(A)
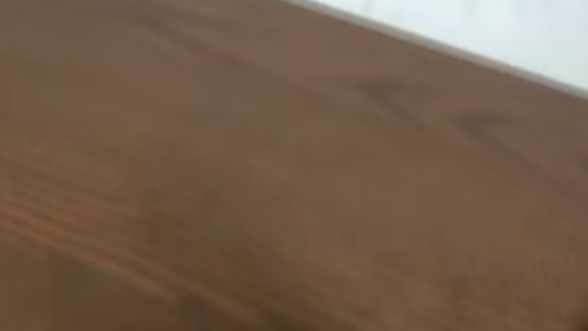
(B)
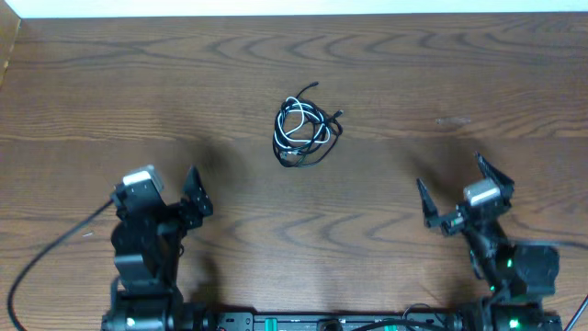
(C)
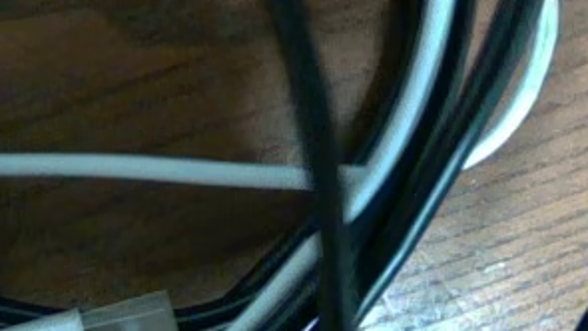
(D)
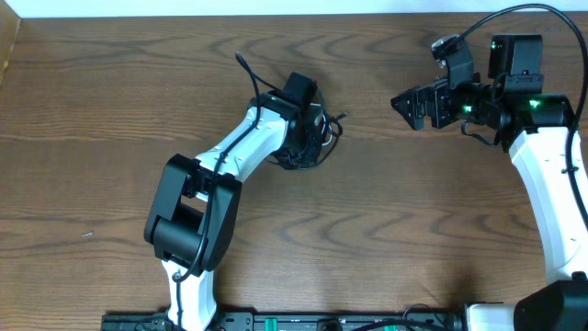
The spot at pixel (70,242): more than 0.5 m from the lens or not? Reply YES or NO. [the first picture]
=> NO
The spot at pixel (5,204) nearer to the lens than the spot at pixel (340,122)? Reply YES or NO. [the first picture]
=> YES
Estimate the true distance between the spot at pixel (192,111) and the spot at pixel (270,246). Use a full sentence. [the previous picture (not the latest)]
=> A straight line from the spot at pixel (192,111) to the spot at pixel (270,246) would be 0.026 m long.
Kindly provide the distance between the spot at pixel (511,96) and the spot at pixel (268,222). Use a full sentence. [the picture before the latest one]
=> The 3D distance between the spot at pixel (511,96) and the spot at pixel (268,222) comes to 0.046 m.
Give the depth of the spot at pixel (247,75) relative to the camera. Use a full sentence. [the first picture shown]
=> The depth of the spot at pixel (247,75) is 0.518 m.
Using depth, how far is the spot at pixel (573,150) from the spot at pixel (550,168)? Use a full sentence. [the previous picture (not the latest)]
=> The spot at pixel (550,168) lies at a distance from the spot at pixel (573,150) of about 0.005 m.
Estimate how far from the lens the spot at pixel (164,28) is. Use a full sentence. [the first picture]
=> The spot at pixel (164,28) lies at roughly 0.541 m from the camera.
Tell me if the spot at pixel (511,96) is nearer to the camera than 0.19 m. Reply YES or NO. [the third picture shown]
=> YES
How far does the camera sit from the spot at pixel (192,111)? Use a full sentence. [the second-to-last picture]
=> The depth of the spot at pixel (192,111) is 0.103 m.
